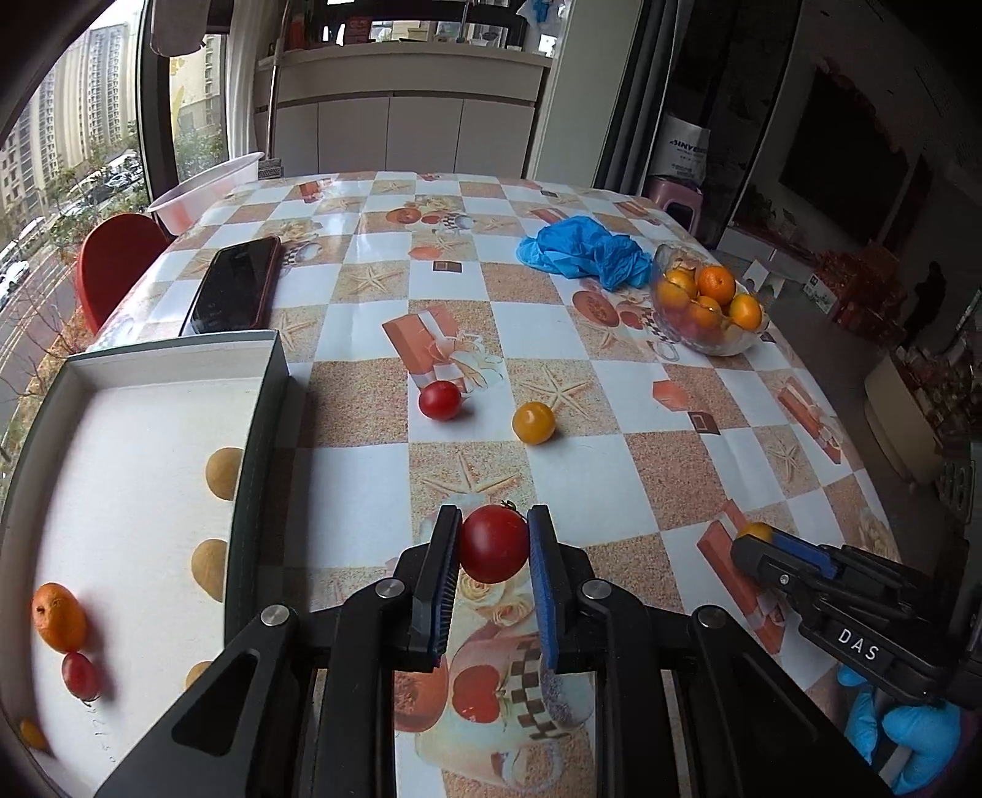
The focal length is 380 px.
Seen from the camera, of the orange @ (717, 283) and the small red tomato @ (441, 400) the further one is the orange.
